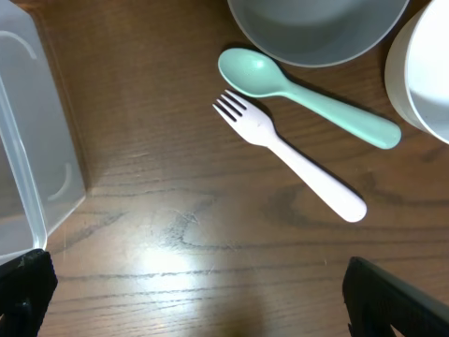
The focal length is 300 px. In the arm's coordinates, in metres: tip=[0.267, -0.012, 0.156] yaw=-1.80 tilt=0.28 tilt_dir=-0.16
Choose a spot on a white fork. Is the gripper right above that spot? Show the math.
White fork: at (250, 122)
Where the gripper would land: (199, 178)
Gap right in the picture ~ 0.041 m
Gap up in the picture ~ 0.049 m
Picture right, in the arm's axes = (cos(yaw), sin(yaw)) = (cos(-1.80), sin(-1.80)) = (-0.227, -0.974)
Picture up, in the arm's axes = (-sin(yaw), cos(yaw)) = (0.974, -0.227)
Move = gap right * picture right + gap up * picture up = 0.041 * (-0.227, -0.974) + 0.049 * (0.974, -0.227) = (0.038, -0.051) m
Target = tip + move = (0.267, -0.012) + (0.038, -0.051) = (0.305, -0.063) m
Distance to move = sqrt(0.038**2 + (-0.051)**2) = 0.064 m
Lined up (within 0.02 m)? 0.064 >= 0.02, so no
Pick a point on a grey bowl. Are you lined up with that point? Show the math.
Grey bowl: at (314, 33)
Where the gripper would land: (199, 178)
Gap right in the picture ~ 0.089 m
Gap up in the picture ~ 0.118 m
Picture right, in the arm's axes = (cos(yaw), sin(yaw)) = (cos(-1.80), sin(-1.80)) = (-0.227, -0.974)
Picture up, in the arm's axes = (-sin(yaw), cos(yaw)) = (0.974, -0.227)
Move = gap right * picture right + gap up * picture up = 0.089 * (-0.227, -0.974) + 0.118 * (0.974, -0.227) = (0.095, -0.113) m
Target = tip + move = (0.267, -0.012) + (0.095, -0.113) = (0.362, -0.125) m
Distance to move = sqrt(0.095**2 + (-0.113)**2) = 0.148 m
Lined up (within 0.02 m)? 0.148 >= 0.02, so no
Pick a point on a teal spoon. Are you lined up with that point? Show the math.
Teal spoon: at (250, 70)
Where the gripper would land: (199, 178)
Gap right in the picture ~ 0.039 m
Gap up in the picture ~ 0.088 m
Picture right, in the arm's axes = (cos(yaw), sin(yaw)) = (cos(-1.80), sin(-1.80)) = (-0.227, -0.974)
Picture up, in the arm's axes = (-sin(yaw), cos(yaw)) = (0.974, -0.227)
Move = gap right * picture right + gap up * picture up = 0.039 * (-0.227, -0.974) + 0.088 * (0.974, -0.227) = (0.077, -0.058) m
Target = tip + move = (0.267, -0.012) + (0.077, -0.058) = (0.344, -0.070) m
Distance to move = sqrt(0.077**2 + (-0.058)**2) = 0.096 m
Lined up (within 0.02 m)? 0.096 >= 0.02, so no
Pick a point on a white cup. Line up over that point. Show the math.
White cup: at (441, 61)
Where the gripper would land: (199, 178)
Gap right in the picture ~ 0.191 m
Gap up in the picture ~ 0.098 m
Picture right, in the arm's axes = (cos(yaw), sin(yaw)) = (cos(-1.80), sin(-1.80)) = (-0.227, -0.974)
Picture up, in the arm's axes = (-sin(yaw), cos(yaw)) = (0.974, -0.227)
Move = gap right * picture right + gap up * picture up = 0.191 * (-0.227, -0.974) + 0.098 * (0.974, -0.227) = (0.052, -0.208) m
Target = tip + move = (0.267, -0.012) + (0.052, -0.208) = (0.319, -0.220) m
Distance to move = sqrt(0.052**2 + (-0.208)**2) = 0.214 m
Lined up before the move (within 0.02 m)? 0.214 >= 0.02, so no
